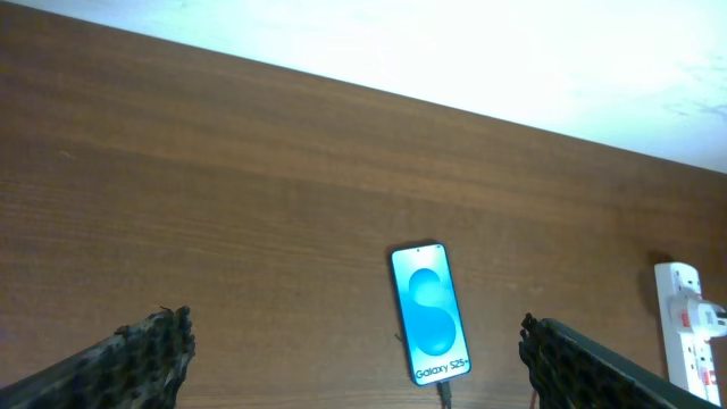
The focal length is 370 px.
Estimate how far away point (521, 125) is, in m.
0.576
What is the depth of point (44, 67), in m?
0.400
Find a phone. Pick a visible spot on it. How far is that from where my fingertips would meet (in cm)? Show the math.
Where the fingertips would meet: at (360, 335), depth ≈ 9.5 cm
Phone: at (437, 351), depth ≈ 43.5 cm
Ahead = object depth - fingertip depth = 43.5 - 9.5 = 34.0 cm
Right of the fingertips ≈ 8.8 cm
Down from the fingertips ≈ 14.0 cm
Distance = sqrt(ahead^2 + right^2 + down^2) = sqrt(34.0^2 + 8.8^2 + 14.0^2) = 37.8 cm
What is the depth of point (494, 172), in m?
0.538
